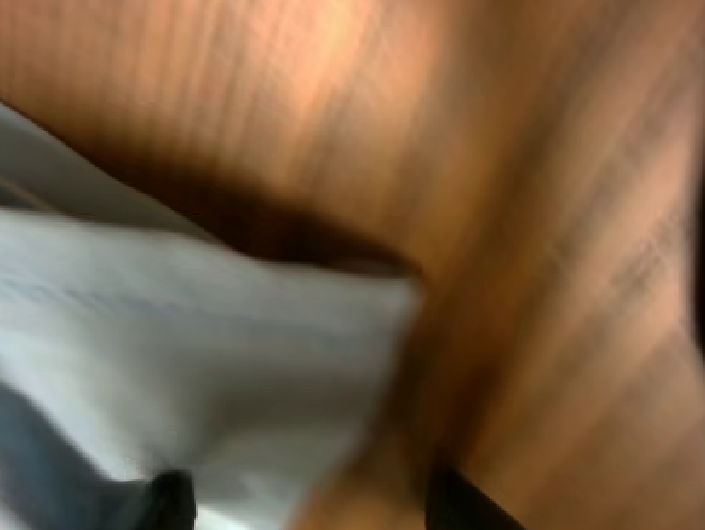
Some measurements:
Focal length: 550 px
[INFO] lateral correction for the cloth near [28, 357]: left
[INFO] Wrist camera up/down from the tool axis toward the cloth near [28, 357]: up
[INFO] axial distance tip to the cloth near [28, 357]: 1.0 centimeters
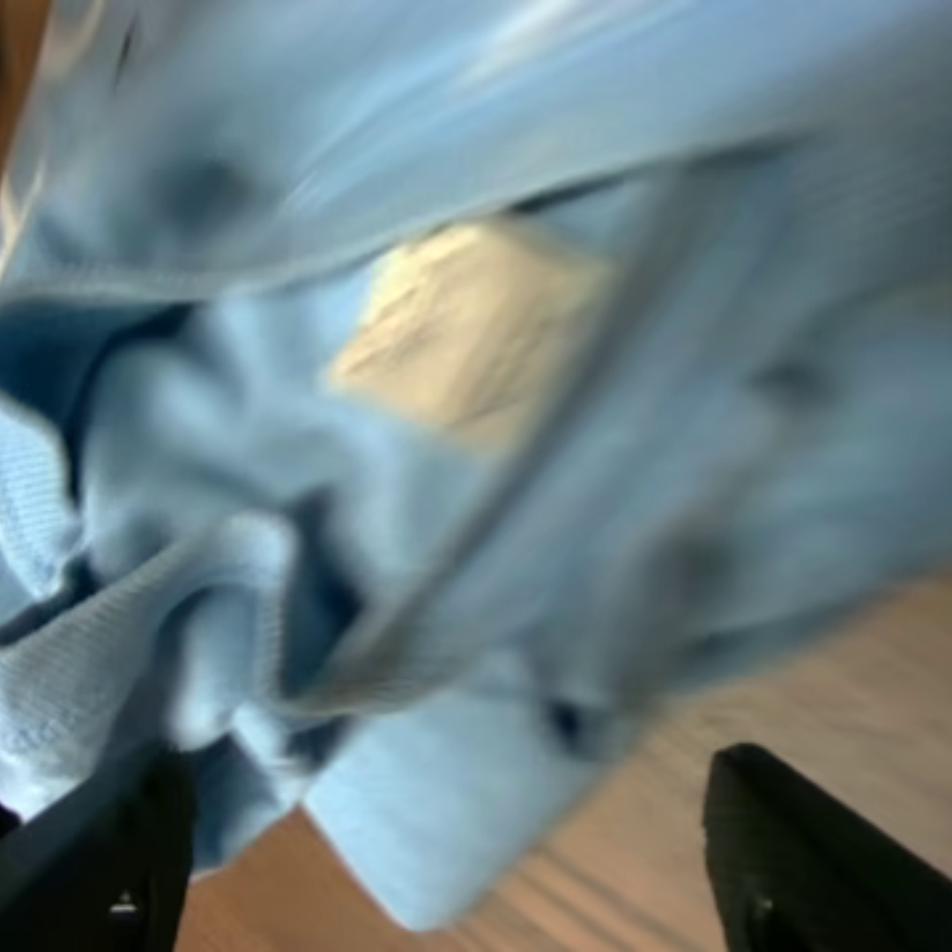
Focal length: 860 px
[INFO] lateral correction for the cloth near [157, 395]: left
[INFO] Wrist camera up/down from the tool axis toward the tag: up
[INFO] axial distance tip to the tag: 3.6 centimeters
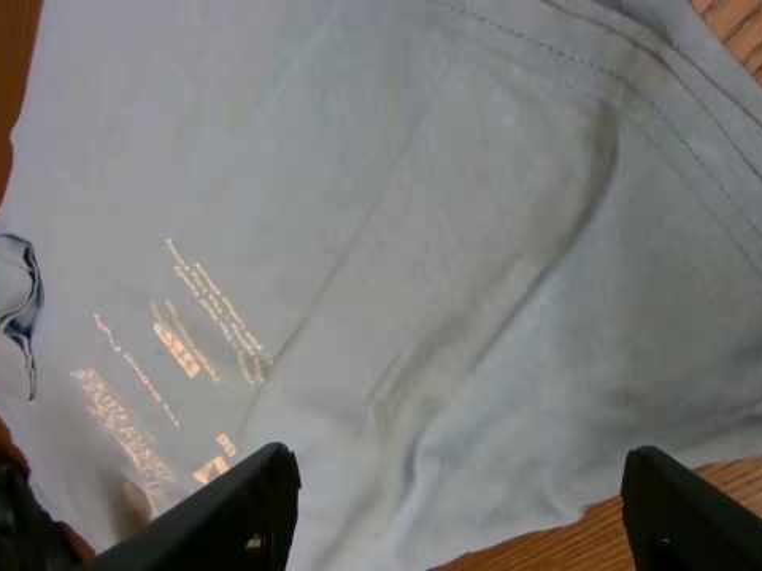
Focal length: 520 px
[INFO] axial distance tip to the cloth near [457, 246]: 11.3 centimeters
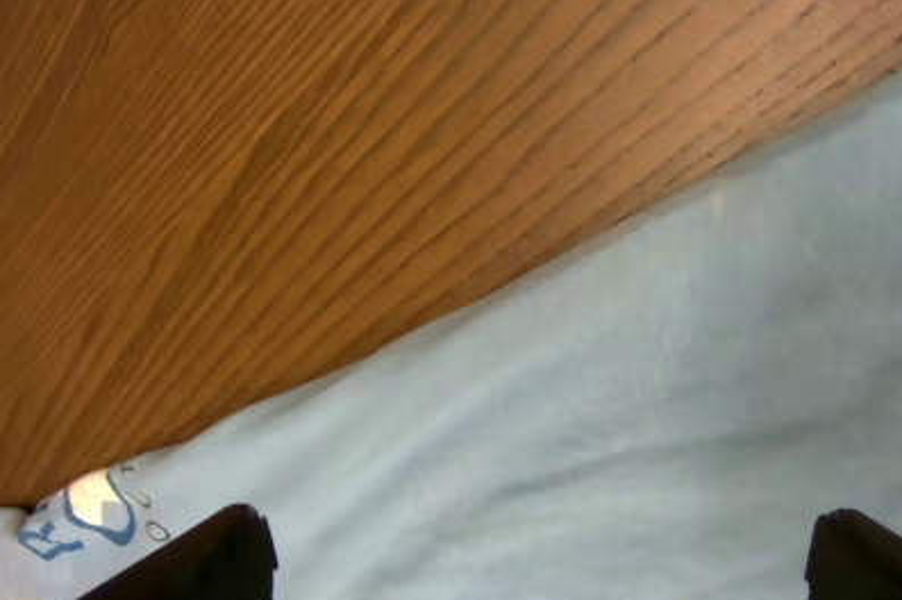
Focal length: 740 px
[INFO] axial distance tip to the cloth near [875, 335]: 10.8 centimeters
